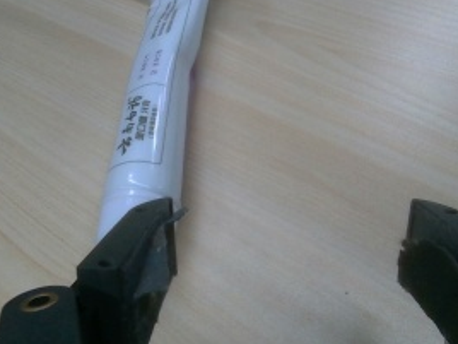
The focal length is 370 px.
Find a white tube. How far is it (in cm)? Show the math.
Position in the image: (146, 163)
Edges: (123, 110), (184, 120)
Size in pixels = sqrt((184 - 123)^2 + (120 - 110)^2) = 62 px
Actual size ≈ 2.6 cm
Distance from the camera = focal length * actual size / size in pixels = 370 * 2.6 / 62 = 15.5 cm
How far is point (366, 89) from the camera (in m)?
0.20
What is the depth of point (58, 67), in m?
0.23
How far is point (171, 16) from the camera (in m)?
0.20
